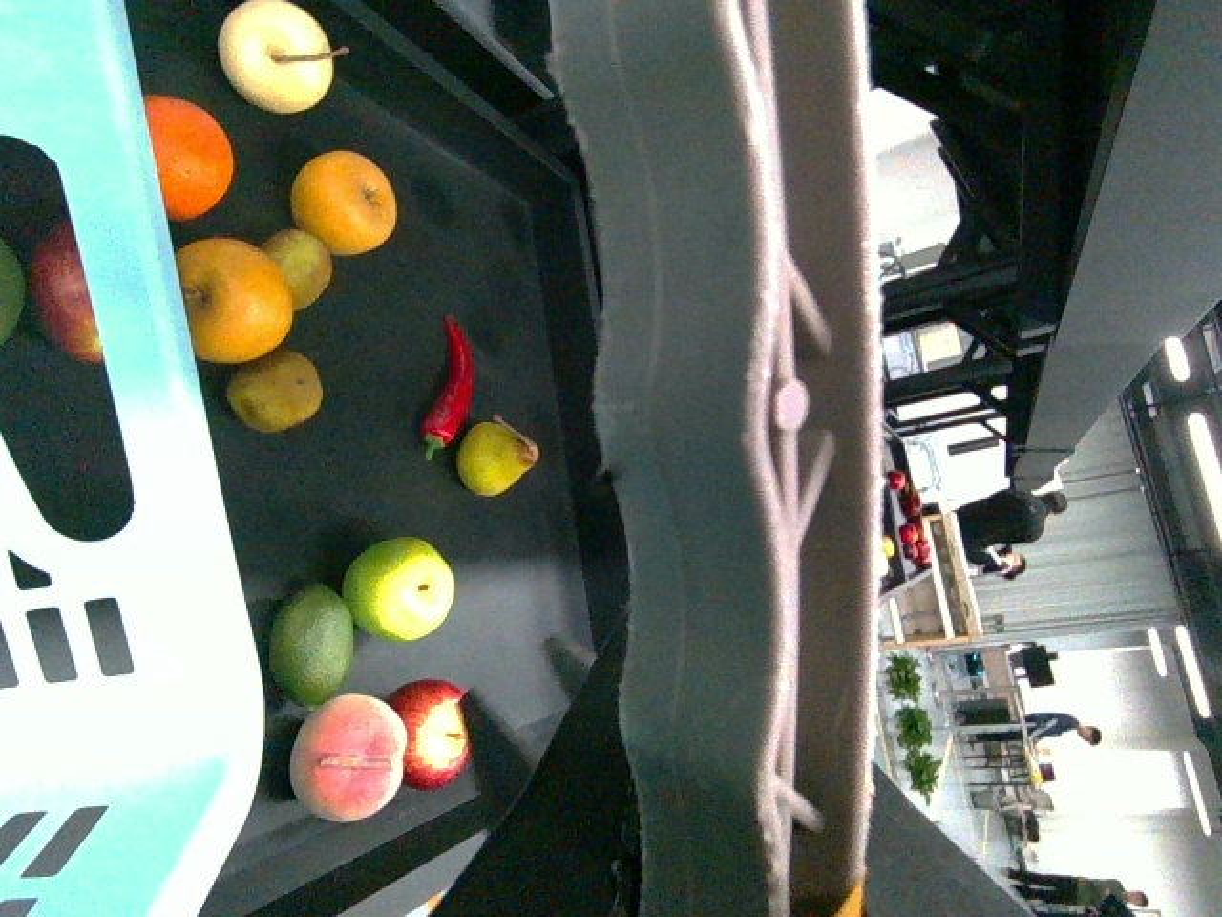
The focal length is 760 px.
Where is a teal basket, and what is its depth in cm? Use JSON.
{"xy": [128, 663], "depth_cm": 21.9}
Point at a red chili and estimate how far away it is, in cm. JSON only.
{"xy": [447, 415], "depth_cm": 72.7}
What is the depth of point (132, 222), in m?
0.192
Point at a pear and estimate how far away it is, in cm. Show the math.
Location: (493, 453)
Endpoints: (465, 484), (518, 432)
Size in the image = sqrt((518 - 465)**2 + (484 - 432)**2) = 74 px
Real size ~ 7.3 cm
Distance = focal length * real size / size in the image = 760 * 7.3 / 74 = 75.0 cm
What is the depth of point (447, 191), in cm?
82.8
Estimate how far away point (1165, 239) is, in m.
0.429
